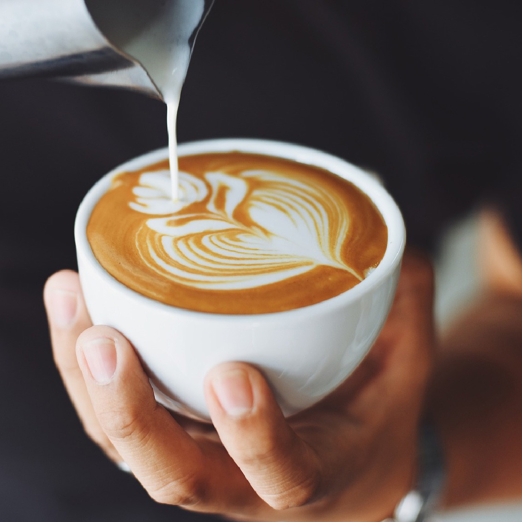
Input: What distance is there between the white ceramic cup located at (247, 338) and the spot at (153, 32)? Use inches. Number only.
Output: 4.0
Input: Less than 14 inches between the lens and the white ceramic cup located at (247, 338)? Write 1 for yes and 0 for no.
Output: 1
Input: how far between the spot at (262, 199) and the spot at (325, 177)
Use inches. Number only.
Output: 1.0
Input: What's nearer the camera in this picture, the spot at (304, 281) or the spot at (325, 177)?
Output: spot at (304, 281)
Input: How far away from the viewer does the spot at (262, 199) sit? Use inches. Number only.
Output: 12.3
Input: Quick one: depth of the spot at (153, 32)? Use inches. Number only.
Output: 11.1
